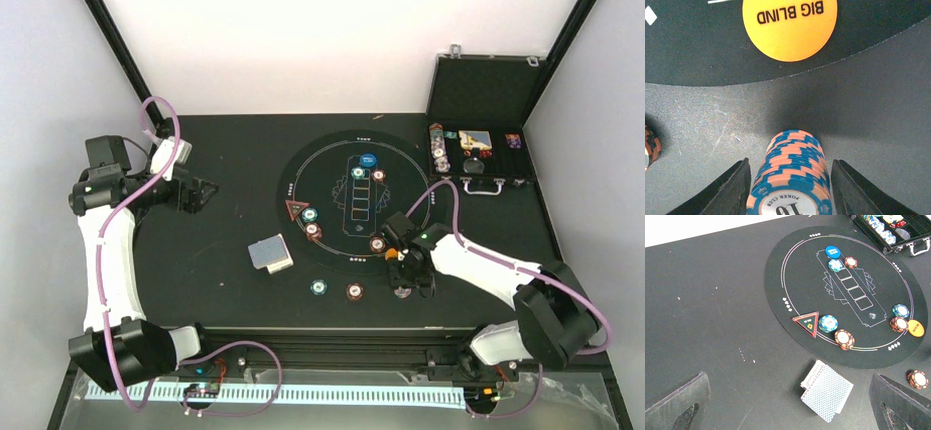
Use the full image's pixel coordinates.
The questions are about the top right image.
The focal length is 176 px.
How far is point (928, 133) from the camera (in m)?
0.113
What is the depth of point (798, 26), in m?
0.092
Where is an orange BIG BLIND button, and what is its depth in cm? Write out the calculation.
Location: (788, 22)
Opposite edges: (746, 31), (833, 31)
Apparent span = 833 - 746 = 87 px
Actual span ≈ 4.6 cm
Depth = focal length · actual span / apparent span = 176 · 4.6 / 87 = 9.3 cm
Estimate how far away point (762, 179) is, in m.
0.082
